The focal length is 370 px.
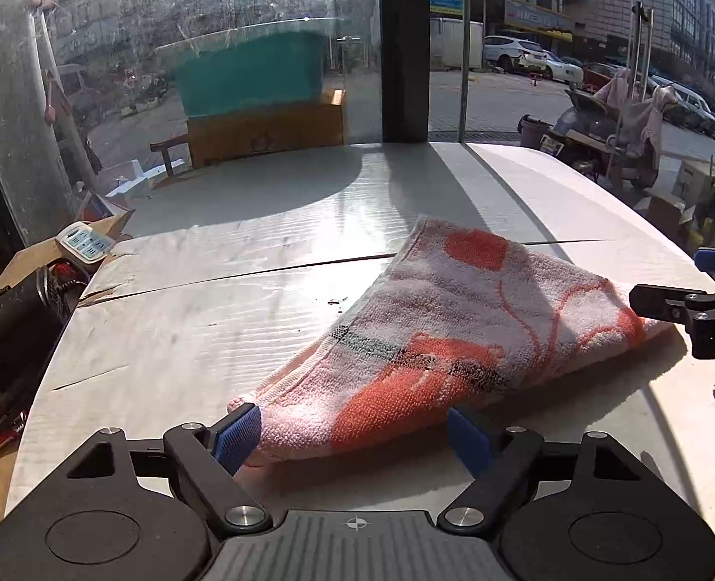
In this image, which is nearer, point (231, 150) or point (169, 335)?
point (169, 335)

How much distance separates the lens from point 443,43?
16.265 feet

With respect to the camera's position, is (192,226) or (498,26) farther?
(498,26)

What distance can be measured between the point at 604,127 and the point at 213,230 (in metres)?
2.622

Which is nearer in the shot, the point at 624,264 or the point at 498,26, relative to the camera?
the point at 624,264

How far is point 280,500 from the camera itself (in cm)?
15.0

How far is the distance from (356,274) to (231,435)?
0.190 meters

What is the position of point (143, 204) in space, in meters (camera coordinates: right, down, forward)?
(-0.288, -0.122, 0.439)

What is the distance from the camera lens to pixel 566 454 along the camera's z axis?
0.080 m

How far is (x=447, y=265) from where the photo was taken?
25.4 cm

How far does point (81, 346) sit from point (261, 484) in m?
0.193

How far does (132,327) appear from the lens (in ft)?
0.807

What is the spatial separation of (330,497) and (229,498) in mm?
105

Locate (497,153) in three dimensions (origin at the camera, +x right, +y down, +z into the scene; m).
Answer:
(0.219, -0.218, 0.533)

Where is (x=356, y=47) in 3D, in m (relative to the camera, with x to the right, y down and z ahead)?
(-0.001, -0.390, 0.507)

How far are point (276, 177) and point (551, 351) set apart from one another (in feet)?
1.262

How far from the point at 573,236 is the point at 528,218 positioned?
0.051m

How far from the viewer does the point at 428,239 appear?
27.8cm

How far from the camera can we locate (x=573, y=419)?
0.176 meters

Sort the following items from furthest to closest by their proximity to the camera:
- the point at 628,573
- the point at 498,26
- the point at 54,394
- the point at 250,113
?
the point at 498,26 → the point at 250,113 → the point at 54,394 → the point at 628,573

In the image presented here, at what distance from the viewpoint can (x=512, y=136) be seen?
131.54 inches

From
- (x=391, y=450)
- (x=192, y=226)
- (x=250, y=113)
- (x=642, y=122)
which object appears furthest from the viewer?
(x=642, y=122)

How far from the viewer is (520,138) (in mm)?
3202
